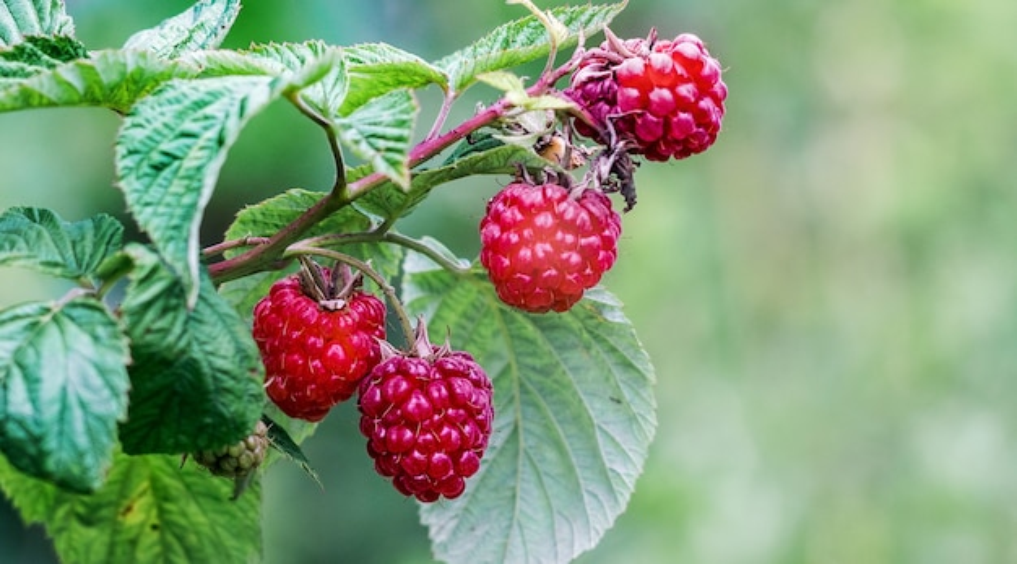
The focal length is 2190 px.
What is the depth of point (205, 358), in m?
0.286
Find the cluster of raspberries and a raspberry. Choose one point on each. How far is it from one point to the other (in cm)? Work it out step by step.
Cluster of raspberries: at (519, 265), depth: about 32.4 cm
Raspberry: at (426, 420), depth: about 33.4 cm
Difference in the image plane: about 2.7 cm
Depth difference = 33.4 - 32.4 = 1.0 cm
Distance = sqrt(difference in the image plane^2 + depth difference^2) = sqrt(2.7^2 + 1.0^2) = 2.9 cm
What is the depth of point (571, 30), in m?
0.327
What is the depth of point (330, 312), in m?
0.340
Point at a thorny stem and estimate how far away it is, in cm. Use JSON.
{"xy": [364, 184], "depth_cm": 31.3}
